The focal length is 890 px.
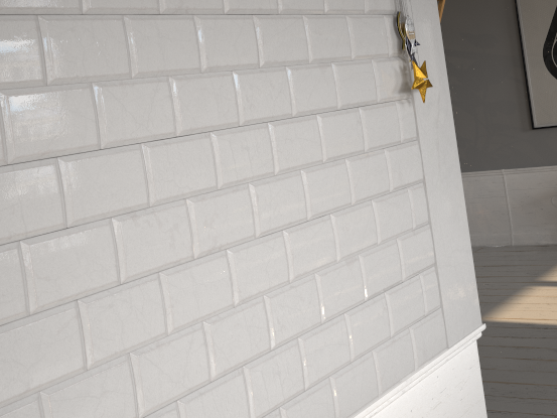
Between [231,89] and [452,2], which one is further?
[452,2]

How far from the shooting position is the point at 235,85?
1886mm

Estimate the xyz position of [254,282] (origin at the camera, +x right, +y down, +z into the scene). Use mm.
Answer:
(-49, 151, 1903)

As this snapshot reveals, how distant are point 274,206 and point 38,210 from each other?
612 mm

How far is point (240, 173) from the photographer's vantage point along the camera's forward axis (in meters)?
1.88

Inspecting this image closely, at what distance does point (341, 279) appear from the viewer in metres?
2.16

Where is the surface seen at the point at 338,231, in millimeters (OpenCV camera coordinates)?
(145, 52, 2158)

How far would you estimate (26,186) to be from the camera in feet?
4.81

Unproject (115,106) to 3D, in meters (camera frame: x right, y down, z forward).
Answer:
(-0.29, -0.18, 1.61)

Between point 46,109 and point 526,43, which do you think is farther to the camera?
point 526,43

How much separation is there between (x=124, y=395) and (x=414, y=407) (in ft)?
3.49

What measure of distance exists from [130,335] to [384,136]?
98 cm

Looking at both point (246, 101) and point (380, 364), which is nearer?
point (246, 101)

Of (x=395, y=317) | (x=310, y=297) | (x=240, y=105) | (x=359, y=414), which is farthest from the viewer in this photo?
(x=395, y=317)

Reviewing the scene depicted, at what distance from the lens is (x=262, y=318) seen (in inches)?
75.6

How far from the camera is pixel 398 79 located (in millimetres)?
2421

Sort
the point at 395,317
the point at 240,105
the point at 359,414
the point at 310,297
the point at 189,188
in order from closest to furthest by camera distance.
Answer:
the point at 189,188
the point at 240,105
the point at 310,297
the point at 359,414
the point at 395,317

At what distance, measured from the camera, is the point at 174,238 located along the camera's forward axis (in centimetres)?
172

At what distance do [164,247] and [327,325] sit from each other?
56 centimetres

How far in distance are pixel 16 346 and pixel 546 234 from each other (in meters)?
5.86

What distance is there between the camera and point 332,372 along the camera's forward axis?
212cm

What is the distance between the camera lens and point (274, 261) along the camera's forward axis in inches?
77.1

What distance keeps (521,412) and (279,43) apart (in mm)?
2225
